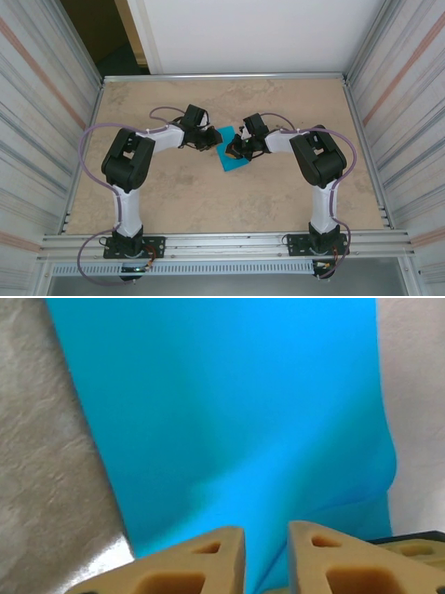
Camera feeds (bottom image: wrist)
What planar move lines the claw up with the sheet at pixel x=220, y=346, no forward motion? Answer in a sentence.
The move is 1.0 cm left and 3.6 cm up.
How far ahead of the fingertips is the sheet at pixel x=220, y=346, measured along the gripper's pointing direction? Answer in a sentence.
That'd be 2.7 cm.
